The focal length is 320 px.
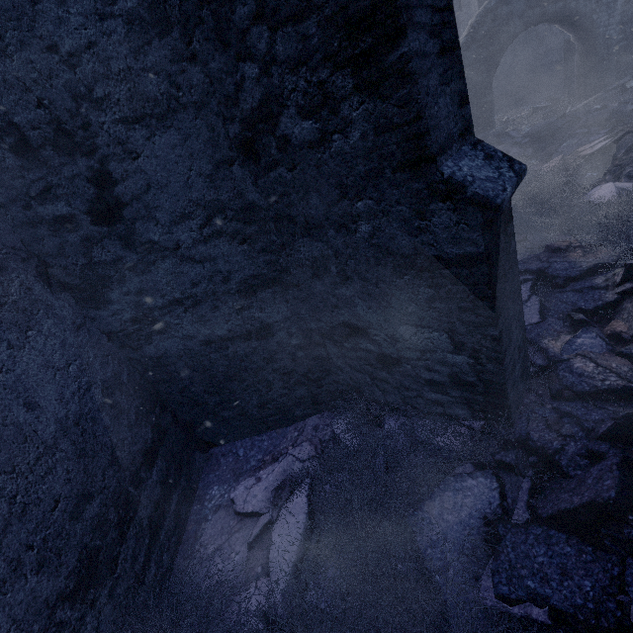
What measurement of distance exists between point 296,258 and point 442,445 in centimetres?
189

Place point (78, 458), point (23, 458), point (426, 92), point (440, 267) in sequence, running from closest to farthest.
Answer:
point (426, 92)
point (440, 267)
point (23, 458)
point (78, 458)

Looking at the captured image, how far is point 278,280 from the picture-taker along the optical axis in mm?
2900

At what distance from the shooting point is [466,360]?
2.25 metres

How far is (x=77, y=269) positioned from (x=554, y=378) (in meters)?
4.18

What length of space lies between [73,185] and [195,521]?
10.8 feet

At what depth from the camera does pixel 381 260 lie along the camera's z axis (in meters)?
2.14

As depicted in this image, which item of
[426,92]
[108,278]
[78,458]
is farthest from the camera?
[108,278]

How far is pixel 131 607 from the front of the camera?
2.46m

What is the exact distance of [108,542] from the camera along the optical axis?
2467 mm

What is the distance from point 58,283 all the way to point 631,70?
52.1 ft

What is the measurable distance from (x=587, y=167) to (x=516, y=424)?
6.34 m

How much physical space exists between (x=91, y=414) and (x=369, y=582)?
99.2 inches

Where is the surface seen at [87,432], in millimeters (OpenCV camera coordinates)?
(-1896, 962, 2621)

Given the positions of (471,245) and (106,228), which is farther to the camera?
(106,228)

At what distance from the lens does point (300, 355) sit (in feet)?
10.9

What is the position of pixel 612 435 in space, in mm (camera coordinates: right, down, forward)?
(1788, 719, 1910)

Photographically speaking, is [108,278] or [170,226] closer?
[170,226]

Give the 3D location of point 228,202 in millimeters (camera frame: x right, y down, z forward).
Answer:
(-705, -921, 2551)

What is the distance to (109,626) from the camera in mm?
2270

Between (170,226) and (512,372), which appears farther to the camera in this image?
(170,226)

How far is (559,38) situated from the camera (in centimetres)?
1330

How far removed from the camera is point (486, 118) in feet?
35.3
